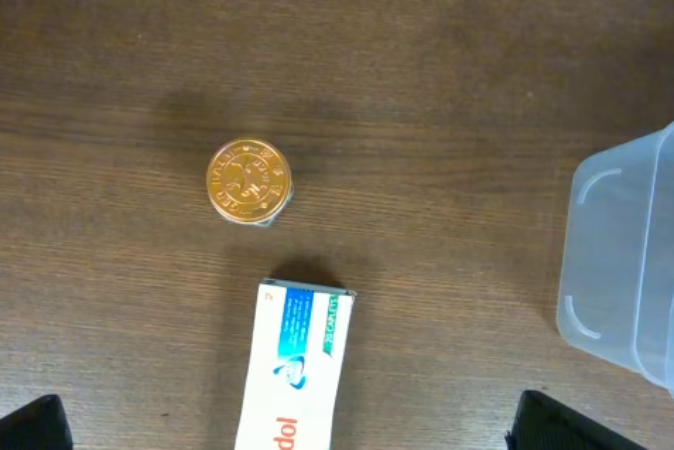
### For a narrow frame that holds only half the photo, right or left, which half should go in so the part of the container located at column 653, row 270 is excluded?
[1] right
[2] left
2

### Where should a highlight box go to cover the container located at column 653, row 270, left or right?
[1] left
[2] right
2

